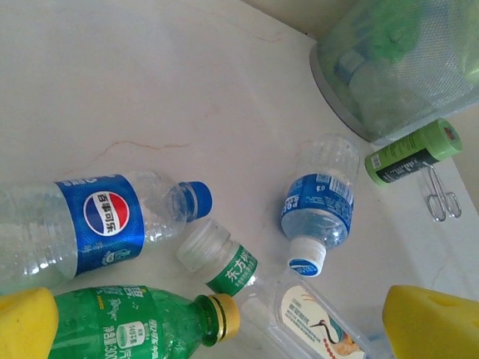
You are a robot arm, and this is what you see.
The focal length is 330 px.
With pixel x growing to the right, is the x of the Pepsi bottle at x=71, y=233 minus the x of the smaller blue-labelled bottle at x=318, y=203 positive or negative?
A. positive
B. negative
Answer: B.
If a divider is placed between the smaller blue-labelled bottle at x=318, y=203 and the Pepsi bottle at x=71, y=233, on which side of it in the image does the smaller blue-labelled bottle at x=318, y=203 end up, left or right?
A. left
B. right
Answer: B.
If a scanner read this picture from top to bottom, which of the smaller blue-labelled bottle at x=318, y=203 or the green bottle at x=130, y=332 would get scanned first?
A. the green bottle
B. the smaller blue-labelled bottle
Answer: B.
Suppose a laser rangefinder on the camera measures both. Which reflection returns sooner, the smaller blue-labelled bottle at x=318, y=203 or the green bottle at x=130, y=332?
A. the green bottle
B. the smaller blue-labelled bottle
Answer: A.
